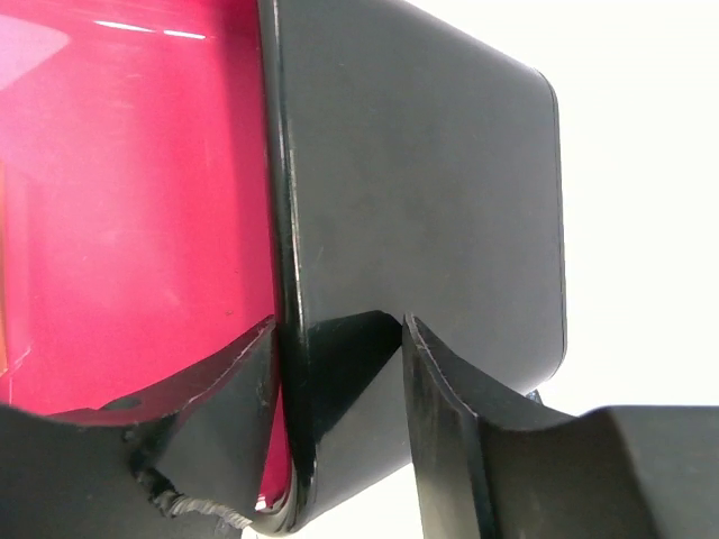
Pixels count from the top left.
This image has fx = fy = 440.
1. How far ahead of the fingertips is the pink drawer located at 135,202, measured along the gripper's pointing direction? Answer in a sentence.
The along-axis distance from the fingertips to the pink drawer located at 135,202 works out to 38 mm.
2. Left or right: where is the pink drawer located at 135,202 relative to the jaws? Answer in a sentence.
From the hand's current position, the pink drawer located at 135,202 is to the left.
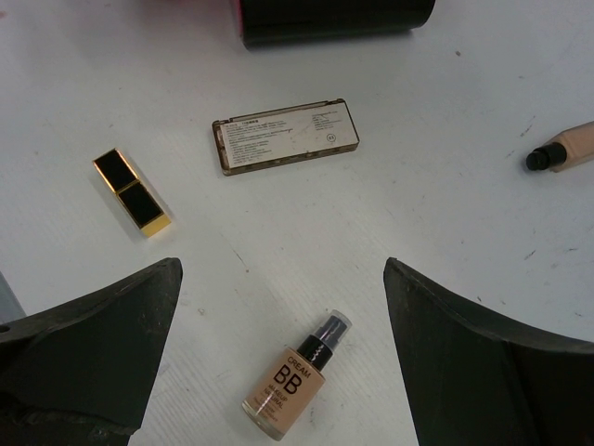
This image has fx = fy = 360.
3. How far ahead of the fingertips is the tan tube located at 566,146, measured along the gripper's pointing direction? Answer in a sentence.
The along-axis distance from the fingertips to the tan tube located at 566,146 works out to 192 mm.
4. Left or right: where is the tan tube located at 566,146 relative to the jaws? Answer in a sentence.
From the hand's current position, the tan tube located at 566,146 is to the right.
